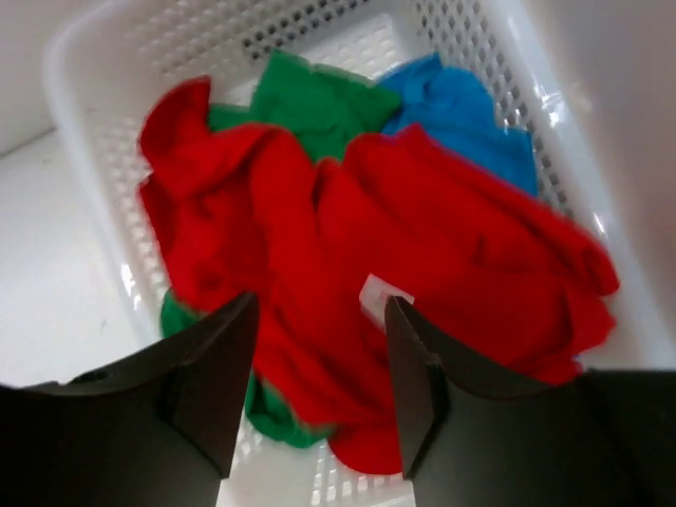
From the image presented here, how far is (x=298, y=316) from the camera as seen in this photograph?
235 mm

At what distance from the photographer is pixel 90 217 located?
1.213 ft

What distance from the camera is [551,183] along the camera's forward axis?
23.5cm

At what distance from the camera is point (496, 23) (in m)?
0.231

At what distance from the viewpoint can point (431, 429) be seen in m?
0.074

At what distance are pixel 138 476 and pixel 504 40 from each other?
0.260m

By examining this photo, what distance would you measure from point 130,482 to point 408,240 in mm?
170

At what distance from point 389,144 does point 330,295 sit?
9.2 centimetres

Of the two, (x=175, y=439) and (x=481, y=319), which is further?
(x=481, y=319)

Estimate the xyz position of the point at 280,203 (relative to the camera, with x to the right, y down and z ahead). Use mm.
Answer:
(-35, -34, 253)

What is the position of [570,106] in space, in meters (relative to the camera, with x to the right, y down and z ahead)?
(0.121, -0.080, 0.213)

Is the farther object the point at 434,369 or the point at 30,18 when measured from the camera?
the point at 30,18

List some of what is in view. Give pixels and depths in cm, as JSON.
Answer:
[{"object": "basket", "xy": [95, 63], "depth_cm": 27.6}, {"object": "blue t-shirt", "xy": [470, 128], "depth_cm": 25.0}, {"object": "green t-shirt", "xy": [312, 100], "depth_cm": 27.1}, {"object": "crumpled red t-shirt", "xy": [423, 243], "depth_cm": 21.0}]

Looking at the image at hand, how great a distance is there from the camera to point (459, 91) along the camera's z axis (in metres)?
0.258

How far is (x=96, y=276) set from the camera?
0.370m

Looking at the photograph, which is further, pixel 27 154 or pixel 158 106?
pixel 27 154

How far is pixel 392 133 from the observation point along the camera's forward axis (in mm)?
268
